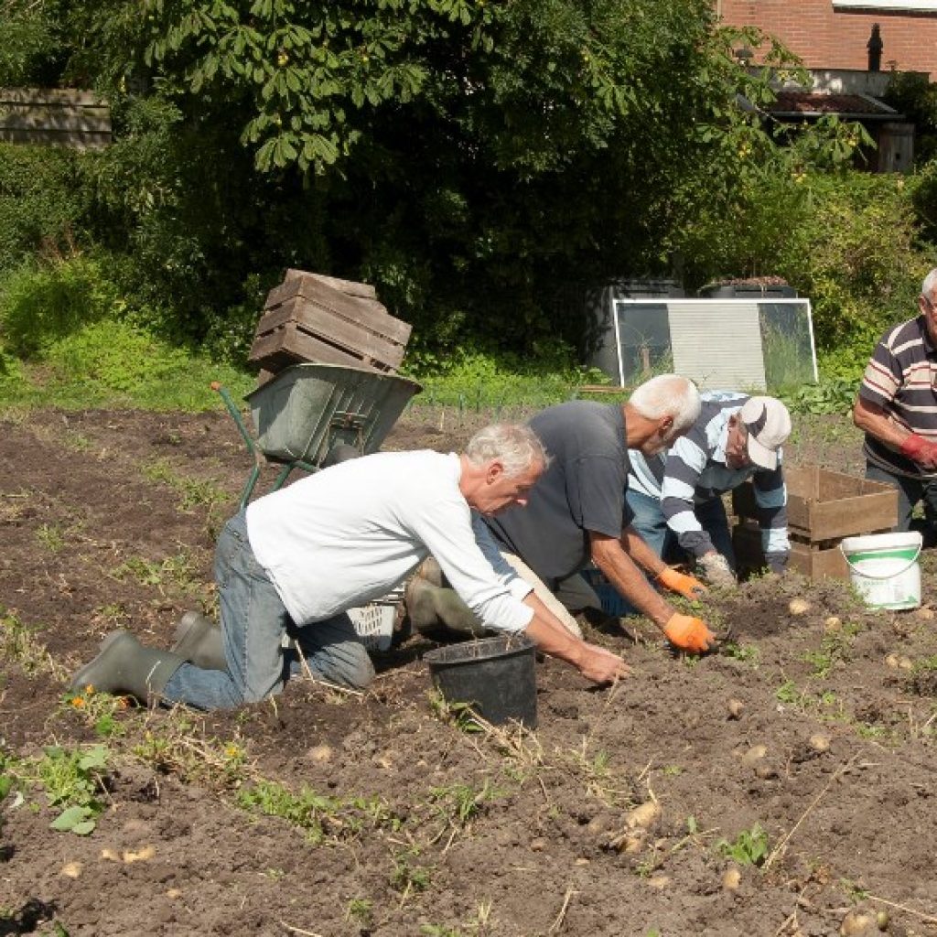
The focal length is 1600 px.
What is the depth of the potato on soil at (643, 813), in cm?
486.3
